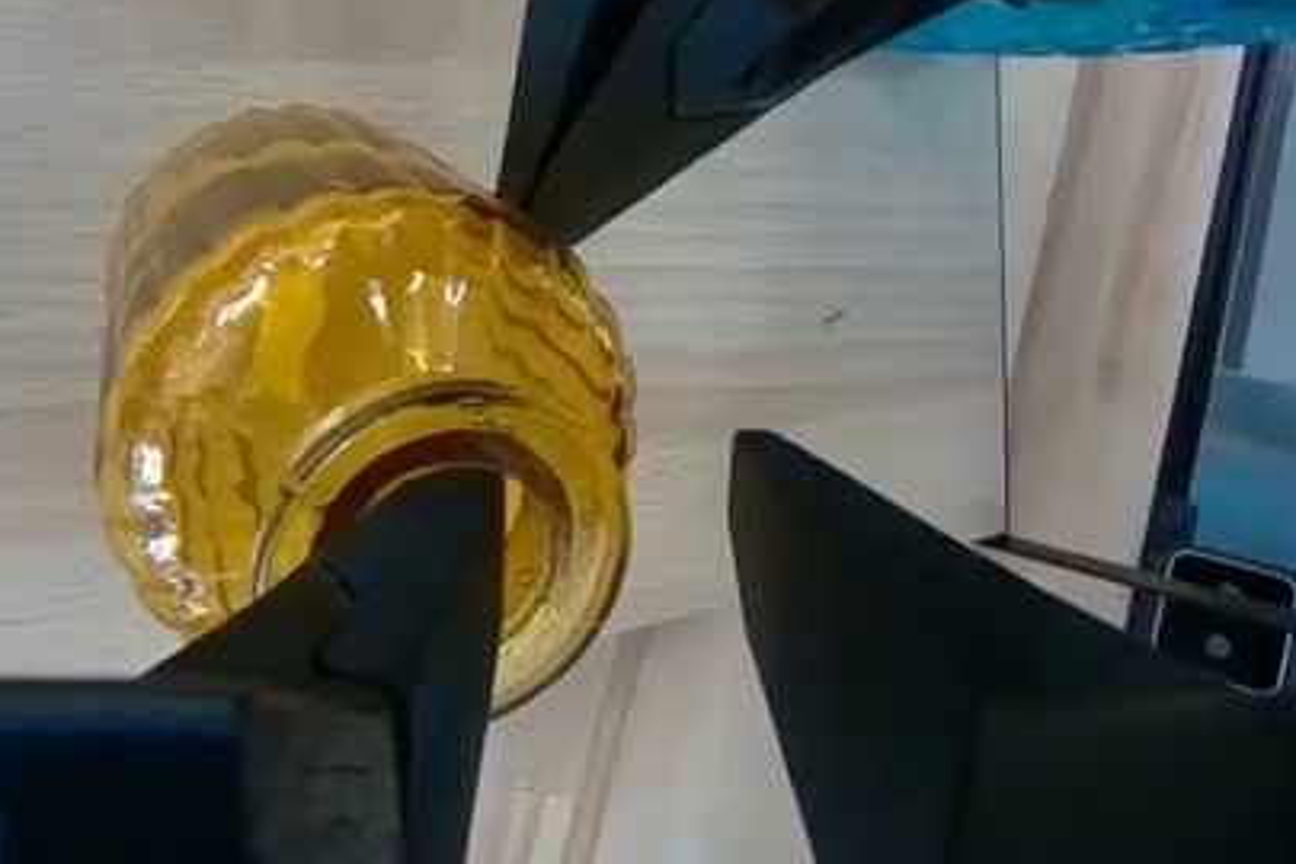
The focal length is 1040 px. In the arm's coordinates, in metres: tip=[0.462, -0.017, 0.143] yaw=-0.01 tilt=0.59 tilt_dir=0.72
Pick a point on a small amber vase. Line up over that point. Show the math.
Small amber vase: pixel (360, 347)
Going straight down, the gripper lands at: (606, 469)
Gap right in the picture ≈ -0.027 m
Gap up in the picture ≈ 0.014 m
Picture right, in the arm's axes = (cos(yaw), sin(yaw)) = (cos(-0.01), sin(-0.01)) = (1.000, -0.010)
Picture up, in the arm's axes = (-sin(yaw), cos(yaw)) = (0.010, 1.000)
Move = gap right * picture right + gap up * picture up = -0.027 * (1.000, -0.010) + 0.014 * (0.010, 1.000) = (-0.027, 0.014) m
New position = tip + move = (0.462, -0.017) + (-0.027, 0.014) = (0.435, -0.003) m
Length of the move = sqrt((-0.027)^2 + 0.014^2) = 0.030 m
Lined up before moving (within 0.02 m)? 0.030 >= 0.02, so no
